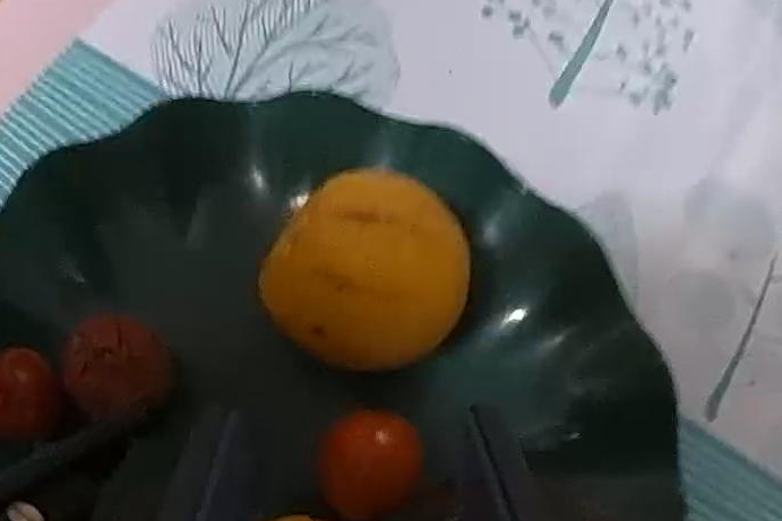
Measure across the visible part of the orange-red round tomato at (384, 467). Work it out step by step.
True size ≈ 2.6 cm
Endpoints: (318, 467), (422, 467)
Apparent size = 422 − 318 = 104 px
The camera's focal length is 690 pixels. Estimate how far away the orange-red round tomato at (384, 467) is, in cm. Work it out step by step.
Depth = focal length × true size ÷ apparent size = 690 × 2.6 ÷ 104 = 17.2 cm
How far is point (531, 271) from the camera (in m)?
0.193
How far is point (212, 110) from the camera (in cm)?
21.2
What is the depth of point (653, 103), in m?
0.237
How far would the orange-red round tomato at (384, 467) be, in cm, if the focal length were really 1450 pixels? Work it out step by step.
Depth = focal length × true size ÷ apparent size = 1450 × 2.6 ÷ 104 = 36.2 cm
